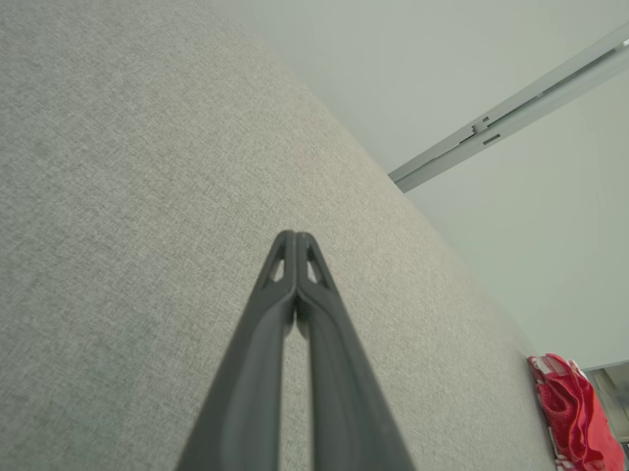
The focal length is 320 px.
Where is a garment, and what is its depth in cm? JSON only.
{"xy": [573, 412], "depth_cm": 38.8}
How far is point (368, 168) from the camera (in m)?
0.39
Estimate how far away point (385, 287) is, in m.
0.27
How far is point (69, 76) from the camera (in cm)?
16.5
